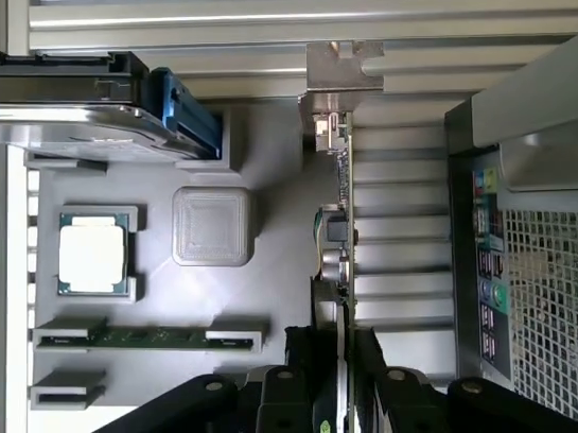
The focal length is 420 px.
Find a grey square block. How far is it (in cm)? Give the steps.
Position in the image: (214, 225)
Opposite edges: (212, 187), (212, 265)
Span in the image = 265 - 187 = 78 px
True span ≈ 2.8 cm
Distance from the camera = focal length · true span / span in the image = 420 · 2.8 / 78 = 15.1 cm
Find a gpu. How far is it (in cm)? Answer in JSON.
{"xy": [342, 243], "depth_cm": 14.4}
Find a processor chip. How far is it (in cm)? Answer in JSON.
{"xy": [93, 254], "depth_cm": 27.4}
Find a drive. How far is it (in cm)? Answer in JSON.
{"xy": [54, 93], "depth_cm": 14.4}
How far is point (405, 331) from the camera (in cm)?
29.4
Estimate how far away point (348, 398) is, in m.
0.122
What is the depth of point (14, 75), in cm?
14.4
